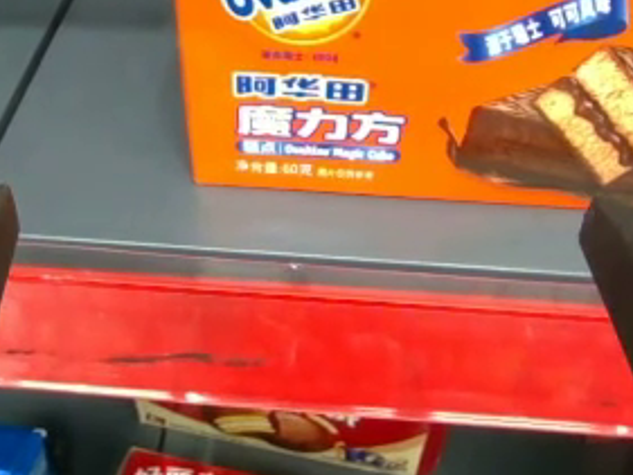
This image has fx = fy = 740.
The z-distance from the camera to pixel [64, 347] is 0.22 meters.
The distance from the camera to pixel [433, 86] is 0.21 meters.
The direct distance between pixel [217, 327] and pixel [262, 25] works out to 0.09 meters.
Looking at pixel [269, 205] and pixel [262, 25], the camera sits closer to pixel [262, 25].
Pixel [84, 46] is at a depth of 0.29 meters.
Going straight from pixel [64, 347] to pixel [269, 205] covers 0.08 meters.
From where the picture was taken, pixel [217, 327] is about 0.22 meters away.
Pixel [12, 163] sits 0.24 meters from the camera.
